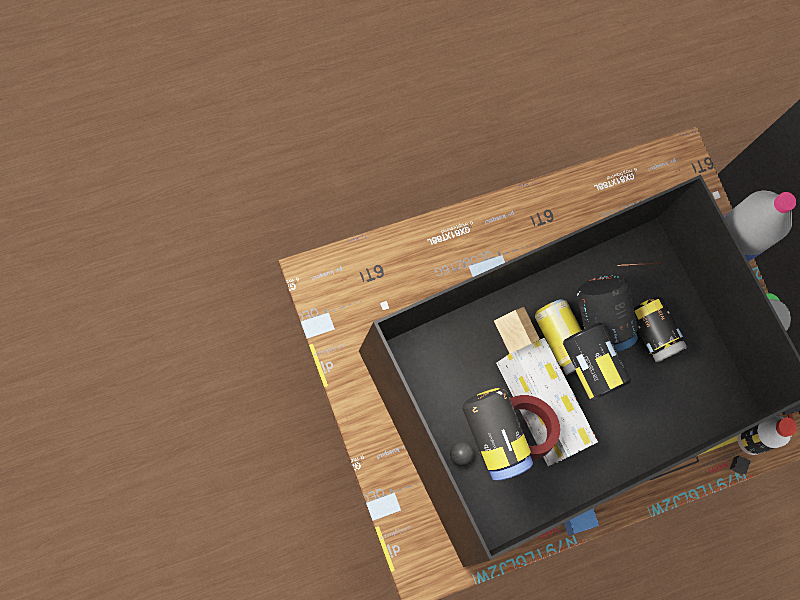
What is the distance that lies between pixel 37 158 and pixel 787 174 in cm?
175.6

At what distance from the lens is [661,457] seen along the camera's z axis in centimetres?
225.3

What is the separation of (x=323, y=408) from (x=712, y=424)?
113.4 centimetres

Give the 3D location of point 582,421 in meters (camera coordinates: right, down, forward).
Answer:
(0.303, 0.202, 2.181)

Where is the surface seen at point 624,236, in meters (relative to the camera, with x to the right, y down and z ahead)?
(0.400, -0.113, 2.343)

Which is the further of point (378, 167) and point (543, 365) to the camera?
point (378, 167)

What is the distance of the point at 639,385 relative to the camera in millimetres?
2280

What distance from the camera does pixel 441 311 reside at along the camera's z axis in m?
2.212

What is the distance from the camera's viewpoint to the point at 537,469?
2219 mm

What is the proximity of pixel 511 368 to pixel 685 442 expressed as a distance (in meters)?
0.338

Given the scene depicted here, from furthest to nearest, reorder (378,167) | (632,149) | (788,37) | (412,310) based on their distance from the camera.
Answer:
(788,37) → (378,167) → (632,149) → (412,310)

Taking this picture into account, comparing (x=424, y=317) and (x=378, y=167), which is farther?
(x=378, y=167)

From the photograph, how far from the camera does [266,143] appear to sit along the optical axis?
3.294 m

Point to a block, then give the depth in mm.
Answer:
(581, 522), 2170 mm

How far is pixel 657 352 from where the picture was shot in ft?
7.393

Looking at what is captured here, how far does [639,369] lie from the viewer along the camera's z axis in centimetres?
228.7

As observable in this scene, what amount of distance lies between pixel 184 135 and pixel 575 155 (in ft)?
3.278

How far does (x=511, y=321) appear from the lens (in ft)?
7.000
